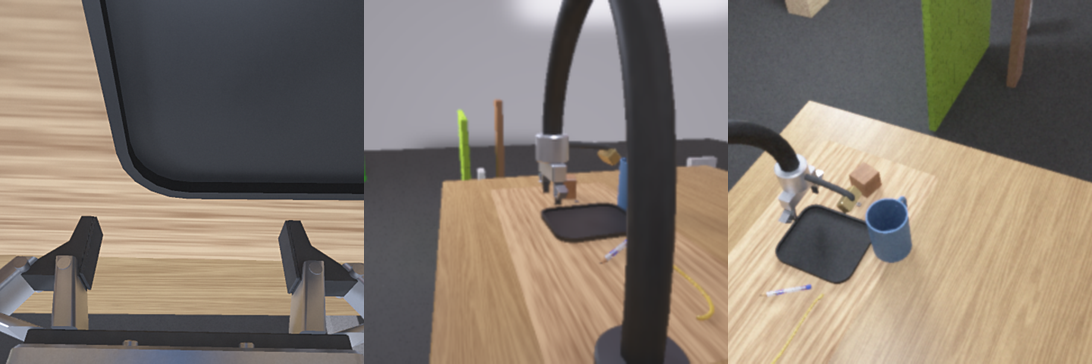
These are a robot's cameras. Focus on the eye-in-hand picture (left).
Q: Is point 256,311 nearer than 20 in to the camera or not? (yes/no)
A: Yes.
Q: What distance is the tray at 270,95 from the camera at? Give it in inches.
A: 5.3
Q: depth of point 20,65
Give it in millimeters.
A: 131
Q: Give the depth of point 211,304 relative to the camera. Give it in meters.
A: 0.313
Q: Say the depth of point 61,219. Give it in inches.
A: 8.3
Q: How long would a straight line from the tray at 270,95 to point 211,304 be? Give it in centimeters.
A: 23.5
